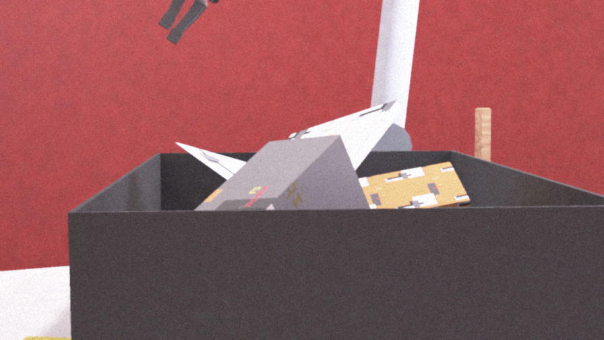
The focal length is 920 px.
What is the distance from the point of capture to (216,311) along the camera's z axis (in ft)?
2.10

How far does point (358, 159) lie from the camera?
99.5 cm

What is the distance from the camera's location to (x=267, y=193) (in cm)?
72.5

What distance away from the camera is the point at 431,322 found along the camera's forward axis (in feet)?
2.13

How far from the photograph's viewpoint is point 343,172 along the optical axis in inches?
30.75

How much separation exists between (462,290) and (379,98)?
790 mm

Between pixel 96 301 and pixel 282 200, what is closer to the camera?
pixel 96 301

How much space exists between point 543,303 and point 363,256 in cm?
13.4

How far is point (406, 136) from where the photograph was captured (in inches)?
55.24

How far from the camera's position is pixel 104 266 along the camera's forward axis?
0.63m

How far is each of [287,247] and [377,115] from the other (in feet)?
1.49

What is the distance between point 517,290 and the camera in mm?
652

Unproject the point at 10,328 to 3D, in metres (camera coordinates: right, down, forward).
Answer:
(-0.312, 0.170, 0.982)

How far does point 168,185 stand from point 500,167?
45.8 centimetres

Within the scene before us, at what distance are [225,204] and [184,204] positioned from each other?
0.50 metres

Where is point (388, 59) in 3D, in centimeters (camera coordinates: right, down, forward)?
(13.3, -17.0, 140.6)

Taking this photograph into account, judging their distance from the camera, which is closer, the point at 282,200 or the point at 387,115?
the point at 282,200

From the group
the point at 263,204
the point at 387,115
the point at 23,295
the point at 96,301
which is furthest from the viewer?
the point at 23,295

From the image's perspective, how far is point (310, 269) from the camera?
64.2 centimetres

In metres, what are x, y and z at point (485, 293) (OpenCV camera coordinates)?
(0.130, 0.088, 0.650)

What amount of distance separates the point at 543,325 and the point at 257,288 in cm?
20.6

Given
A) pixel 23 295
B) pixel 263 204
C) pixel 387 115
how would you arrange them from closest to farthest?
pixel 263 204 → pixel 387 115 → pixel 23 295
